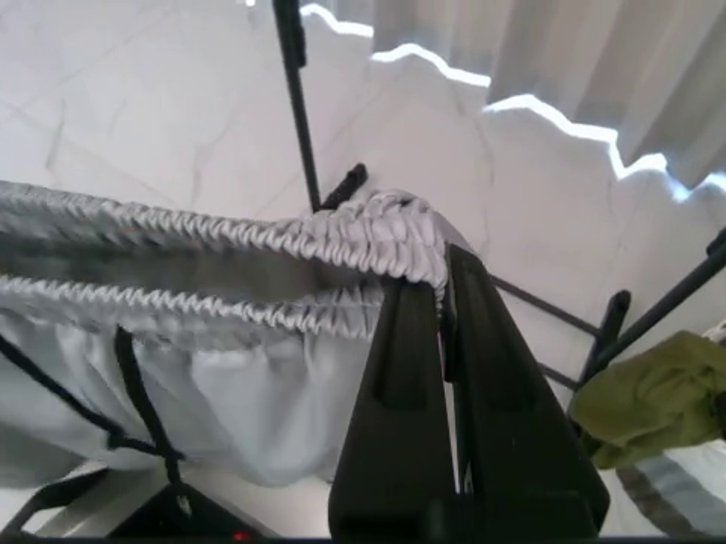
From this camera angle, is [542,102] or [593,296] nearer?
[593,296]

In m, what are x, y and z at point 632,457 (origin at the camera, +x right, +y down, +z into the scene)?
(0.350, 0.241, 0.605)

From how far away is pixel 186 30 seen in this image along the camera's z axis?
157.8cm

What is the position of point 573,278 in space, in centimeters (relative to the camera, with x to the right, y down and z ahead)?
(49.9, 1.6, 112.1)

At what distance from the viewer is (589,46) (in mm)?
1143

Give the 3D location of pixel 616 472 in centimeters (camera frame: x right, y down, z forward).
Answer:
(48.2, 38.2, 89.0)

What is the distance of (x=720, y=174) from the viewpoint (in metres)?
1.173

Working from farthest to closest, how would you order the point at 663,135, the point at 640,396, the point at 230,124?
the point at 230,124
the point at 663,135
the point at 640,396

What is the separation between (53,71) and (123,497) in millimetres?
1352

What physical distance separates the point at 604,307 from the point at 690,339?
0.556 metres

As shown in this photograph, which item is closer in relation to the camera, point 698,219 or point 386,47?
point 698,219

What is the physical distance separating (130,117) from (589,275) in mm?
1298

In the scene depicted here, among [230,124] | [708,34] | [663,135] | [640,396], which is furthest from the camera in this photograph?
[230,124]

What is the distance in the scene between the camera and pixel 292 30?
76.7 cm

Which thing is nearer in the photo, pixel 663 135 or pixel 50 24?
pixel 663 135

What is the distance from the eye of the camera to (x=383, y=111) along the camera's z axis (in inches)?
54.87

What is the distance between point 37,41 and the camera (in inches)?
61.65

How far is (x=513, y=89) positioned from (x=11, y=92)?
1.435 metres

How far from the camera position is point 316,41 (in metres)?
1.535

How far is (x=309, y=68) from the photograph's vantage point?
1482 millimetres

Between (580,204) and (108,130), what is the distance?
1288 millimetres

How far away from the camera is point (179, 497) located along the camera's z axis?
65.8cm

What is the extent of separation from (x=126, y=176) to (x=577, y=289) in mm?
1164
